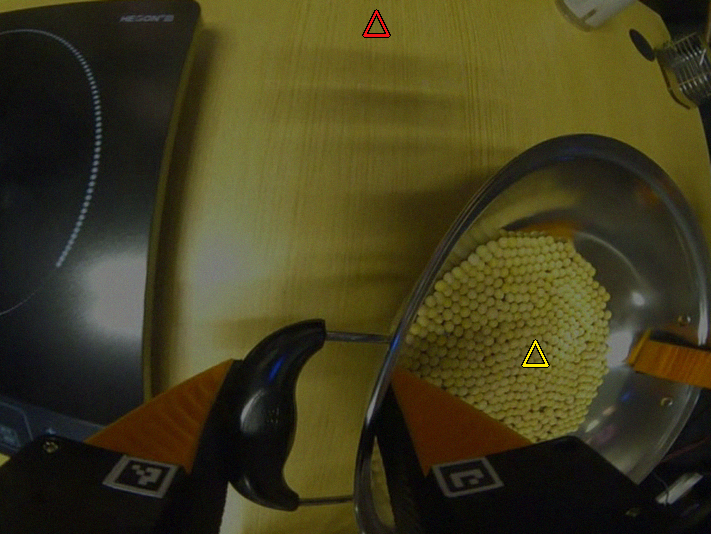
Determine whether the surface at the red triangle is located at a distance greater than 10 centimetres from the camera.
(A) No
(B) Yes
B
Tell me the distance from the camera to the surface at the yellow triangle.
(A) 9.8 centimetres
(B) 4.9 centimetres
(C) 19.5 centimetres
C
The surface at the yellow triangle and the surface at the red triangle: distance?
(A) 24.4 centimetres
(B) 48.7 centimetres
A
